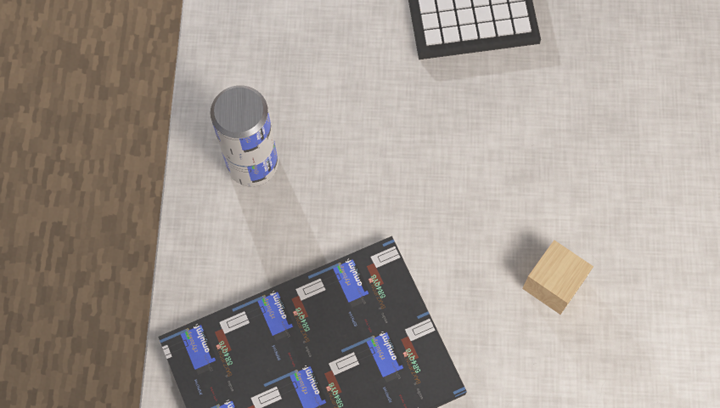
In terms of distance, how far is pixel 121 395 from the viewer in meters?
1.96

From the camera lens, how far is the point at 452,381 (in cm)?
107.1

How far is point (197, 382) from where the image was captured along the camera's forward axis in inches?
42.23

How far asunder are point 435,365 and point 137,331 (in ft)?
3.40

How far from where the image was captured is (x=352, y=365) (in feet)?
3.53

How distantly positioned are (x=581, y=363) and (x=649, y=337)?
0.236 feet

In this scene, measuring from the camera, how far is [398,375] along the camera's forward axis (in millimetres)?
1074

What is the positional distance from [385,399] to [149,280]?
1.05m

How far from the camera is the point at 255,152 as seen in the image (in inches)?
42.26

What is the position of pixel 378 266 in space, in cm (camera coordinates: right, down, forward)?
(1.8, 6.1, 111.0)

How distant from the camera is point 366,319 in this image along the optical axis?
1092mm

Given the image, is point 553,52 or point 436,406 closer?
point 436,406

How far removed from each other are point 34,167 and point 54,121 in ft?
0.32

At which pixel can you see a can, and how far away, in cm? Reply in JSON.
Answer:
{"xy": [244, 135], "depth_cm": 103.3}

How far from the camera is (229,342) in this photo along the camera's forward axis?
3.562 ft

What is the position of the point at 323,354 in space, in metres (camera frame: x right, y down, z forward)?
(-0.034, 0.142, 1.081)
